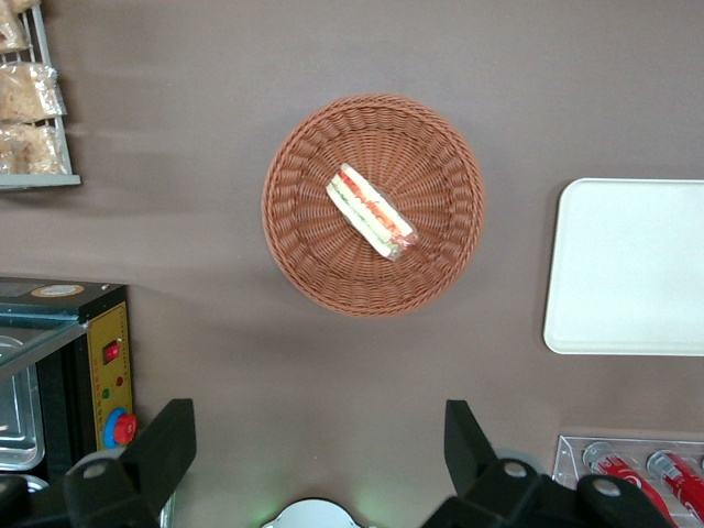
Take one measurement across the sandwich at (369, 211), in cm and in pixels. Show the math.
True size ≈ 5.1 cm
Opposite edges: (354, 226), (384, 197)
Size in pixels = √((384 − 354)² + (226 − 197)²) = 42 px
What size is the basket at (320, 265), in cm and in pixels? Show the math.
True size ≈ 29.0 cm
Opposite edges: (373, 95), (373, 316)
Size in pixels = 316 − 95 = 221 px
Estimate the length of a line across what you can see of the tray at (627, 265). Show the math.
True size ≈ 26.9 cm
Opposite edges: (623, 354), (626, 179)
Size in pixels = √((626 − 623)² + (354 − 179)²) = 175 px
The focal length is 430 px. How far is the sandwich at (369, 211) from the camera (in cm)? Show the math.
Depth = focal length × true size / size in pixels = 430 × 5.1 / 42 = 52.2 cm
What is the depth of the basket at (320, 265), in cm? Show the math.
Depth = focal length × true size / size in pixels = 430 × 29.0 / 221 = 56.4 cm
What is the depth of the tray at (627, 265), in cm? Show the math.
Depth = focal length × true size / size in pixels = 430 × 26.9 / 175 = 66.1 cm
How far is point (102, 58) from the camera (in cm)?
57.8
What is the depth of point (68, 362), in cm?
54.0
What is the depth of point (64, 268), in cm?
64.4
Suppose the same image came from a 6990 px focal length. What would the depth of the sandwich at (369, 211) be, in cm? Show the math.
Depth = focal length × true size / size in pixels = 6990 × 5.1 / 42 = 848.8 cm
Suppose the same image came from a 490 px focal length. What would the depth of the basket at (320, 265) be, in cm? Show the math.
Depth = focal length × true size / size in pixels = 490 × 29.0 / 221 = 64.3 cm
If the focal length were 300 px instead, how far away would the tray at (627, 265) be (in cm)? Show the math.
Depth = focal length × true size / size in pixels = 300 × 26.9 / 175 = 46.1 cm
